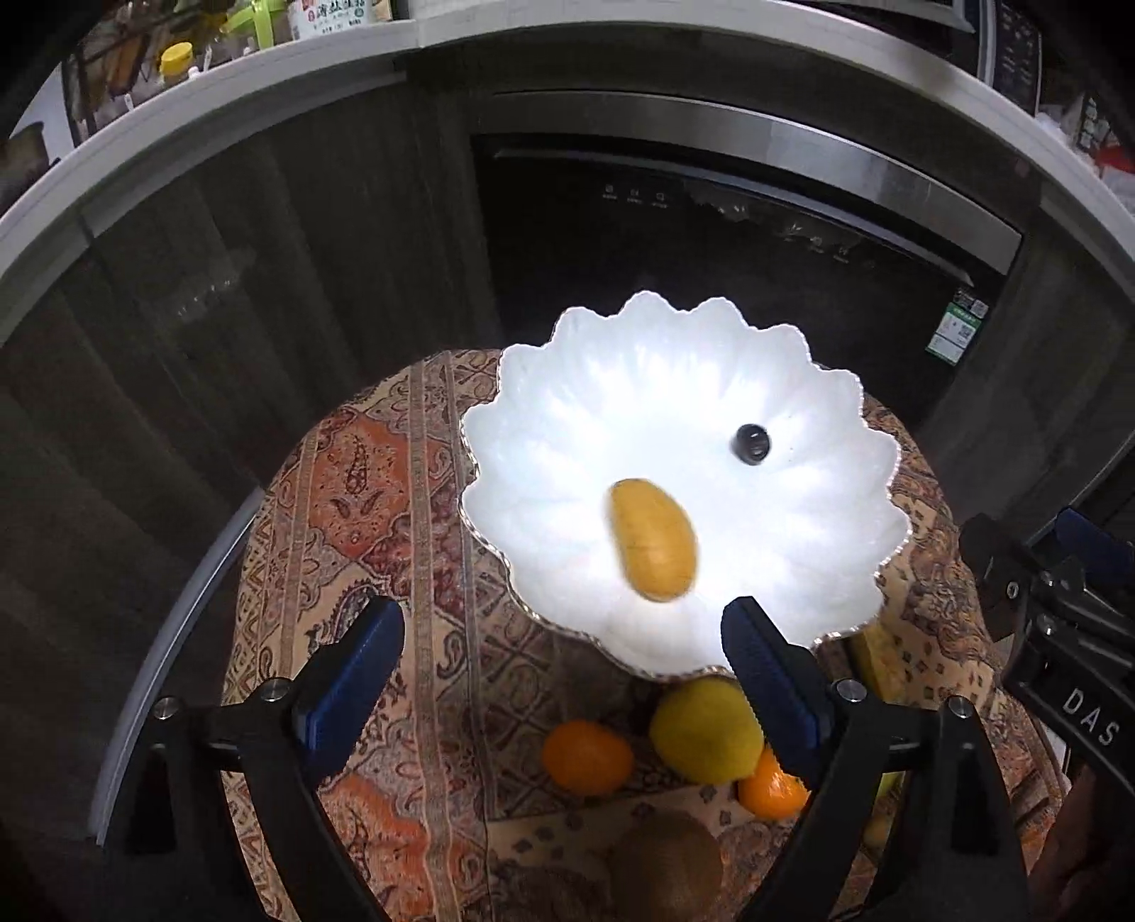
If you cropped rows off the bottom of the photo one at a time, which of the small dark fruit at x=753, y=444 or the lemon would disappear first? Format: JSON
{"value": "the lemon"}
Which vertical line of a 3x3 composition grid lies farther from the small dark fruit at x=753, y=444: left or right? Format: JSON
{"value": "left"}
If the camera's view of one object were obstructed by the other after lining them up, which would be doing the obstructing, the small dark fruit at x=753, y=444 or the lemon? Format: JSON
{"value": "the lemon"}
Under the convention that brightness falls off with distance from the lens in a depth image, which object shows up more dimly, the lemon or the small dark fruit at x=753, y=444? Format: JSON
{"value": "the small dark fruit"}
